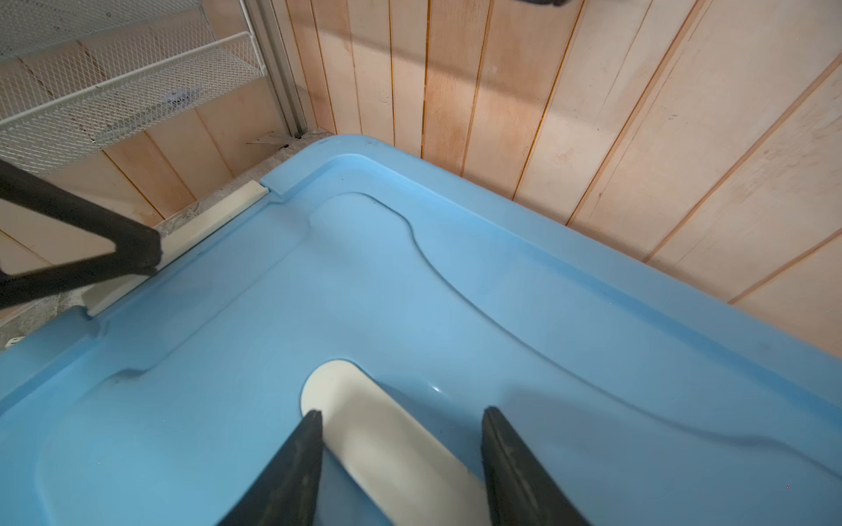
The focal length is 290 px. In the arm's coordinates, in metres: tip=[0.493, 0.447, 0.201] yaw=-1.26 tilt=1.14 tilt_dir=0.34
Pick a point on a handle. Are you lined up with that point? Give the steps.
Handle: pixel (364, 423)
Spot straight below the gripper: (397, 427)
Gap right in the picture ≈ -0.011 m
Gap up in the picture ≈ 0.001 m
Picture right, in the arm's axes = (cos(yaw), sin(yaw)) = (cos(-1.26), sin(-1.26)) = (0.306, -0.952)
Picture up, in the arm's axes = (-sin(yaw), cos(yaw)) = (0.952, 0.306)
Move = gap right × picture right + gap up × picture up = -0.011 × (0.306, -0.952) + 0.001 × (0.952, 0.306) = (-0.002, 0.011) m
Goal = tip + move = (0.493, 0.447) + (-0.002, 0.011) = (0.491, 0.458) m
Length of the move = √((-0.002)² + 0.011²) = 0.011 m
Lined up (within 0.02 m)? 0.011 < 0.02, so yes
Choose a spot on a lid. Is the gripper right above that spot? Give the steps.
Lid: pixel (455, 296)
Spot straight below the gripper: (397, 427)
Gap right in the picture ≈ 0.024 m
Gap up in the picture ≈ 0.047 m
Picture right, in the arm's axes = (cos(yaw), sin(yaw)) = (cos(-1.26), sin(-1.26)) = (0.306, -0.952)
Picture up, in the arm's axes = (-sin(yaw), cos(yaw)) = (0.952, 0.306)
Move = gap right × picture right + gap up × picture up = 0.024 × (0.306, -0.952) + 0.047 × (0.952, 0.306) = (0.052, -0.008) m
Goal = tip + move = (0.493, 0.447) + (0.052, -0.008) = (0.545, 0.439) m
Length of the move = √(0.052² + (-0.008)²) = 0.053 m
Lined up (within 0.02 m)? 0.053 ≥ 0.02, so no
